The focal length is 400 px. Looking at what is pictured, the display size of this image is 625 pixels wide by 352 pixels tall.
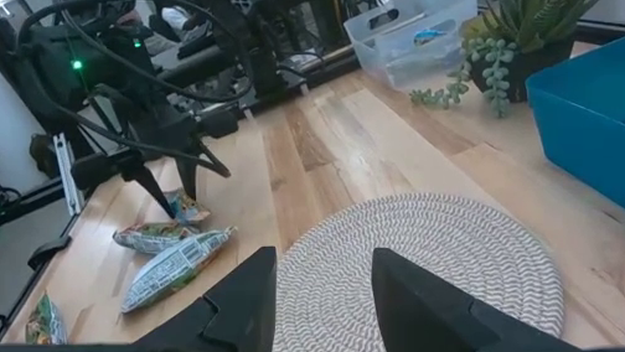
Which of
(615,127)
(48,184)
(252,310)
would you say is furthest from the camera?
(48,184)

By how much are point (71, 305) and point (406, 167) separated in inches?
14.69

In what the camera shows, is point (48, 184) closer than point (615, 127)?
No

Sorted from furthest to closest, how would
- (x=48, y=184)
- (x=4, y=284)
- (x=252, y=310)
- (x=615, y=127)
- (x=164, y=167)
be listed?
1. (x=48, y=184)
2. (x=164, y=167)
3. (x=4, y=284)
4. (x=615, y=127)
5. (x=252, y=310)

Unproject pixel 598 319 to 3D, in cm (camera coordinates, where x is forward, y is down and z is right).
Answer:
(21.7, 7.5, 15.0)

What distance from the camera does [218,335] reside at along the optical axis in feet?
0.195

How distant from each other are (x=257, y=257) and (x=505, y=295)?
0.641 feet

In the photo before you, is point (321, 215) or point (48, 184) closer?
point (321, 215)

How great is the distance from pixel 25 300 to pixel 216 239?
270 mm

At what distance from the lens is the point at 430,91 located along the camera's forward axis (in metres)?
0.514

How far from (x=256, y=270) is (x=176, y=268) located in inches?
11.78

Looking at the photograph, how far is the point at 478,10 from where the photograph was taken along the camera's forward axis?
51.8 cm

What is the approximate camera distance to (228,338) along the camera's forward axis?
0.192 feet

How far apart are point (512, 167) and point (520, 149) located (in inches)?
1.15

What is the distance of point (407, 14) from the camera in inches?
27.63

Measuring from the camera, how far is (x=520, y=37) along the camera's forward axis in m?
0.385

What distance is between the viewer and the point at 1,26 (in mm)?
601

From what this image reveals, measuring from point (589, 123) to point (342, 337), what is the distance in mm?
208

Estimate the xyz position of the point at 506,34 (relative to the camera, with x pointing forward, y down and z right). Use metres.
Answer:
(0.396, -0.133, 0.182)

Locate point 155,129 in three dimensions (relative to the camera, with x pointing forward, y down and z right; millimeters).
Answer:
(400, -47, -158)

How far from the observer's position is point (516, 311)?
22.7 cm

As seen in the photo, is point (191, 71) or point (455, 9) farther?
point (191, 71)

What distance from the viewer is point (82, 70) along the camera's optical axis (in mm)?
354
